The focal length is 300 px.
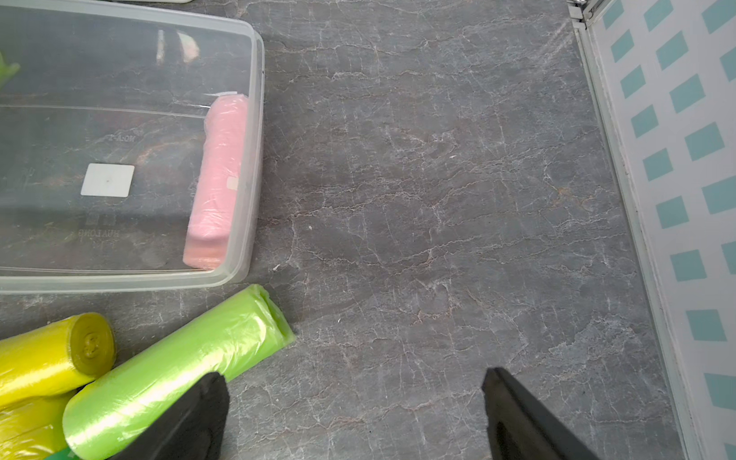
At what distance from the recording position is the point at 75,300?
0.242 metres

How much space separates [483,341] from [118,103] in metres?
0.426

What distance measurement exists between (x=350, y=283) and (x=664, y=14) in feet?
1.687

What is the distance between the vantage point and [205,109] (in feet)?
1.016

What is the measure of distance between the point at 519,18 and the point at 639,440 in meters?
0.478

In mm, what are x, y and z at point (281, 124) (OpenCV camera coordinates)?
(-95, -106, 321)

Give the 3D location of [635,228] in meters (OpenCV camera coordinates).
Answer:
(0.311, -0.002, 0.370)

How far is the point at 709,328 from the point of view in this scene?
13.63 inches

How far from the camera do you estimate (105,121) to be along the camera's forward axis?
288mm

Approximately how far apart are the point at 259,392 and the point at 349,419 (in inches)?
3.05

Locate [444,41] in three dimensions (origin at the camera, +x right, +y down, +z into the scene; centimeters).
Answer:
(9.9, -22.9, 39.4)

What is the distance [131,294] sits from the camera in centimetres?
25.1

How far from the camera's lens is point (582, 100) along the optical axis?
1.320 ft

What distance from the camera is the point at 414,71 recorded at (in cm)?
37.1

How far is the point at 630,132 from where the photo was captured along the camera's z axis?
0.440 m

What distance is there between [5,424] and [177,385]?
9.5 cm

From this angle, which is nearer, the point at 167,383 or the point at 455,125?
the point at 167,383

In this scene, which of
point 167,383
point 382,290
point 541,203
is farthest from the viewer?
point 541,203

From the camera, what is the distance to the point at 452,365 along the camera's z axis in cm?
28.1

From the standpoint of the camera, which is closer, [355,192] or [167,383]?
[167,383]

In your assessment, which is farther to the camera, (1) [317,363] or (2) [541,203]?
(2) [541,203]

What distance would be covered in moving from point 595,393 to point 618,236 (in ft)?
0.525

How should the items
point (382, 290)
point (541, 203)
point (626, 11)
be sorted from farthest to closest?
point (626, 11) > point (541, 203) > point (382, 290)
